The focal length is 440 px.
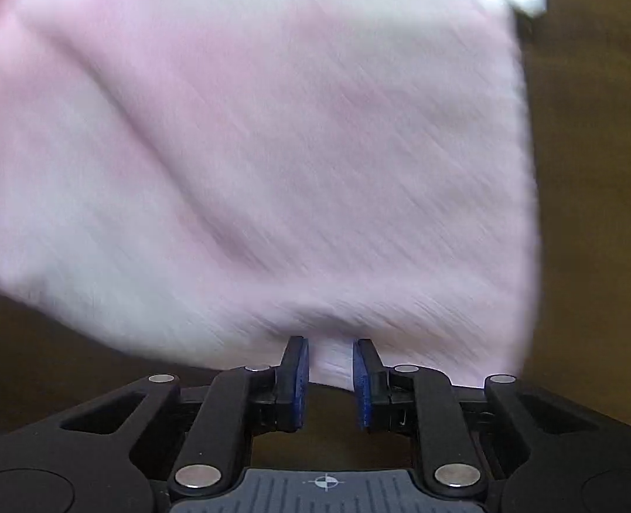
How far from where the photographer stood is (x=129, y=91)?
207 mm

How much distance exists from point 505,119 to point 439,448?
0.490ft

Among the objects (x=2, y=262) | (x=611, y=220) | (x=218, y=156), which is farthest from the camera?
(x=2, y=262)

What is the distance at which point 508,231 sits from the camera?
164mm

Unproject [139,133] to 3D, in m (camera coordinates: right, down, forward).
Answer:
(-0.089, -0.061, 0.204)

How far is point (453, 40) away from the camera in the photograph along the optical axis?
17.6 cm

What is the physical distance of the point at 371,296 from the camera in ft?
0.566

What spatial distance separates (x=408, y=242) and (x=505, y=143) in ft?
0.194

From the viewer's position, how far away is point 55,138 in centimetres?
21.6

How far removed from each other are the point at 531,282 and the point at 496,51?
10.4 centimetres

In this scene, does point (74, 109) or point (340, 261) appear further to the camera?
point (74, 109)

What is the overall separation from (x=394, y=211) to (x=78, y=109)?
184 mm

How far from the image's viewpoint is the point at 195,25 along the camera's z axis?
0.672 feet

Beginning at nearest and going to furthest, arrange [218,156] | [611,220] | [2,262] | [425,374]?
1. [425,374]
2. [611,220]
3. [218,156]
4. [2,262]

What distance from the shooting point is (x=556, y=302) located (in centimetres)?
15.8

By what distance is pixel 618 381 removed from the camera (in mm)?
147

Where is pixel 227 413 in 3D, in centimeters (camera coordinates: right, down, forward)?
(-1.6, 2.9, 7.7)

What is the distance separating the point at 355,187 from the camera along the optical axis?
179 millimetres

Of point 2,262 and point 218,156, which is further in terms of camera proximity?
point 2,262

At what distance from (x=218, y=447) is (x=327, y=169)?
0.447ft

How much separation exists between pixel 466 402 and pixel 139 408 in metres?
0.068

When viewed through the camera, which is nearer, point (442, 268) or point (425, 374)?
point (425, 374)

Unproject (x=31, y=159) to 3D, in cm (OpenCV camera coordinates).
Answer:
(-17.1, -5.7, 22.0)
